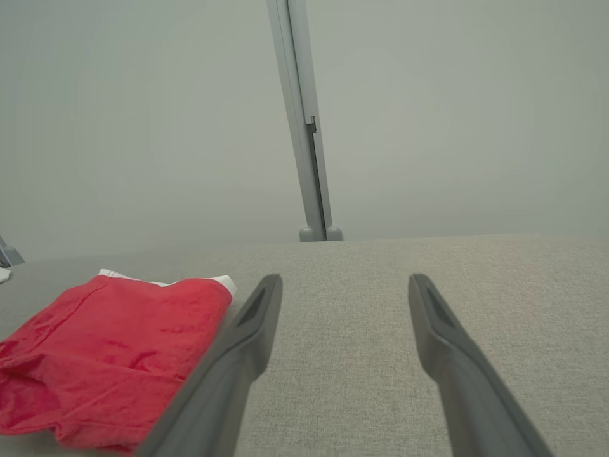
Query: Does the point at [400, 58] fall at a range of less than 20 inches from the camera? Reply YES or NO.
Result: NO
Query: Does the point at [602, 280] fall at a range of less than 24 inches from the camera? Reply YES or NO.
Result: YES
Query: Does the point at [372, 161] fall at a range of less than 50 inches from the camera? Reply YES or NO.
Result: YES
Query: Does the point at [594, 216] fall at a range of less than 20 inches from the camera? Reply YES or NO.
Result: NO
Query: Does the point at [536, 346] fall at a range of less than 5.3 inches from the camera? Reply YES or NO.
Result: NO
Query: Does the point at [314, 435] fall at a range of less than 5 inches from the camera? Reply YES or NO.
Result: NO
